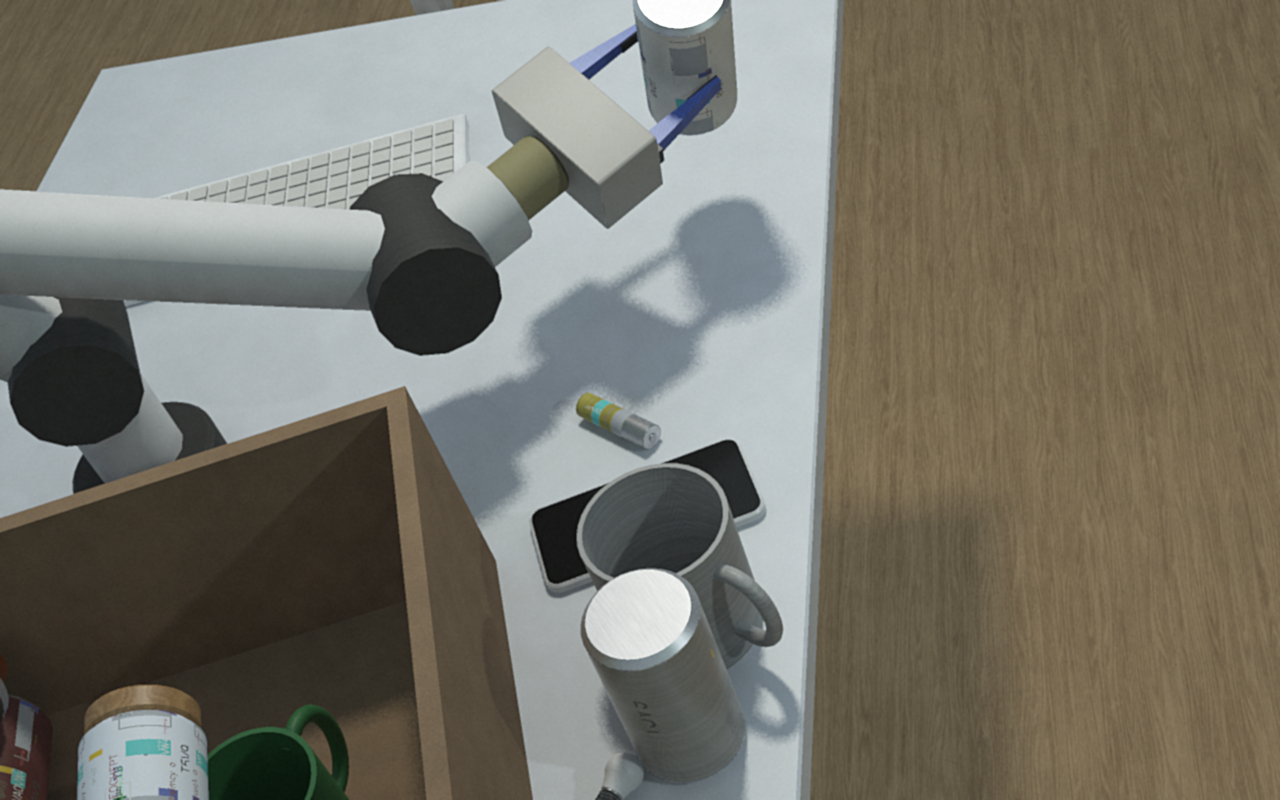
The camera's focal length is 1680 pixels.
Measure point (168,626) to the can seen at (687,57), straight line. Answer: 50.6 cm
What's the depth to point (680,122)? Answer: 114.1 cm
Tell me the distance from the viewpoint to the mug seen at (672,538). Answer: 104.2 cm
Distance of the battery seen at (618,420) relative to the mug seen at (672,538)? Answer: 13.0 cm
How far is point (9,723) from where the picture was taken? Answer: 103.5 cm
